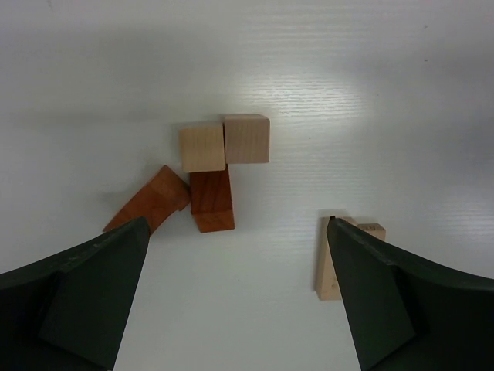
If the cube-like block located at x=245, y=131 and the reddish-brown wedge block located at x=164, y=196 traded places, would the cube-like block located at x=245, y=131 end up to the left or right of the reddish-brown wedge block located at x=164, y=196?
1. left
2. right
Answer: 1.
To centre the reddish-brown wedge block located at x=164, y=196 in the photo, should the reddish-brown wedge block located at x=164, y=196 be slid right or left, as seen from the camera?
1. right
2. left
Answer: 1.
